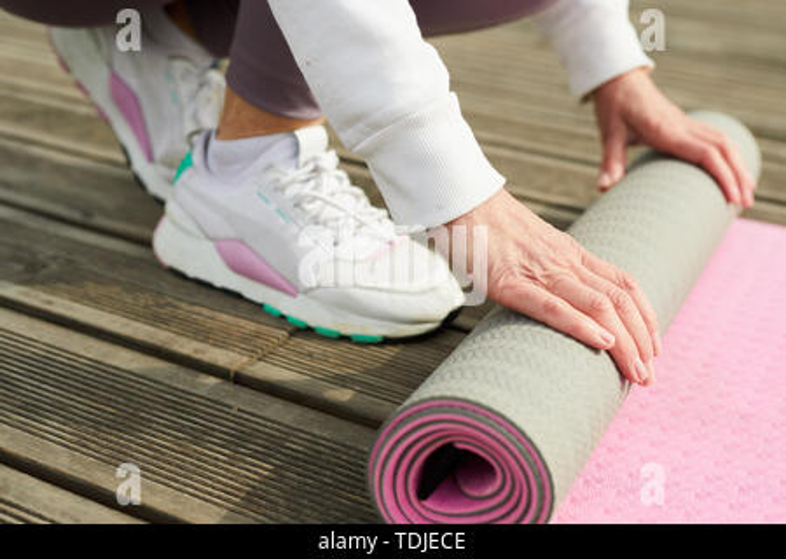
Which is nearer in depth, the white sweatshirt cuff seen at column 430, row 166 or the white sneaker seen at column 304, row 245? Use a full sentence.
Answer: Weighing the white sweatshirt cuff seen at column 430, row 166 against the white sneaker seen at column 304, row 245 for camera distance, the nearer is the white sweatshirt cuff.
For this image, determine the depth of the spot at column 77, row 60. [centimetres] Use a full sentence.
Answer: The range from the camera to the spot at column 77, row 60 is 154.9 cm.
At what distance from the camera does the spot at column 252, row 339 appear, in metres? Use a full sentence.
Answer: The z-distance from the camera to the spot at column 252, row 339 is 1.257 m.
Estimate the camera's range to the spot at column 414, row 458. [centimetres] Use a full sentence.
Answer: The spot at column 414, row 458 lies at roughly 98.3 cm from the camera.
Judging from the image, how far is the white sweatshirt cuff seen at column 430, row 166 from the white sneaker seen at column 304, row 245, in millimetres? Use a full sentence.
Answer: The straight-line distance between the white sweatshirt cuff seen at column 430, row 166 and the white sneaker seen at column 304, row 245 is 254 mm.
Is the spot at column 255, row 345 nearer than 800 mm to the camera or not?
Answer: Nope
